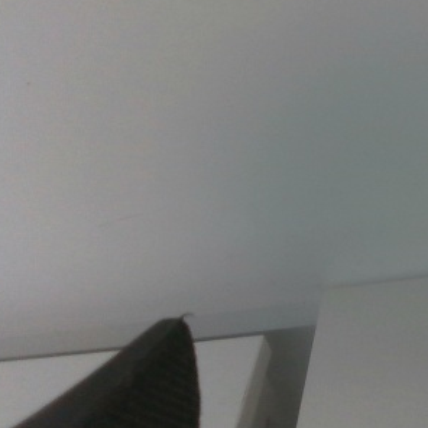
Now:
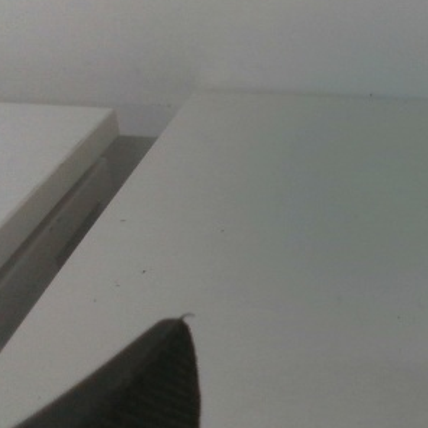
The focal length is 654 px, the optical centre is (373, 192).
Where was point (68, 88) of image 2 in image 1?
[219, 304]
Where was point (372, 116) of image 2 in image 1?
out of view
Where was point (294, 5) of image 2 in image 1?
[400, 209]
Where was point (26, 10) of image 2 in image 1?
[173, 256]
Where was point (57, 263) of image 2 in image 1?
out of view
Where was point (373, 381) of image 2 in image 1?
out of view
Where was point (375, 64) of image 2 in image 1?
out of view
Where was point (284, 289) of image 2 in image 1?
out of view
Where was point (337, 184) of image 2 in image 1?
out of view
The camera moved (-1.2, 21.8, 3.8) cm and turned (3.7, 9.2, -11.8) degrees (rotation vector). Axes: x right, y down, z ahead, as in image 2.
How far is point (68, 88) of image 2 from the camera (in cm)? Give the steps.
Match in image 1: (219, 304)
Lens distortion: small
Without the rotation = (219, 304) rotated by (-3.7, -9.2, 11.8) degrees = (75, 308)
Parallax in y = 308 - 88 = 220 px
Pixels from centre = 308 - 192 = 116 px
Depth = (focal length * move down - pixels from centre * move ahead) / parallax = (654 * 21.8 - 116 * 3.8) / 220 = (14257.2 - 440.8) / 220 = 13816.4 / 220 = 62.8 cm
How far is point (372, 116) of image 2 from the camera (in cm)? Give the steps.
Match in image 1: out of view, so can't triangulate
Depth by eye ≈ 58.7 cm
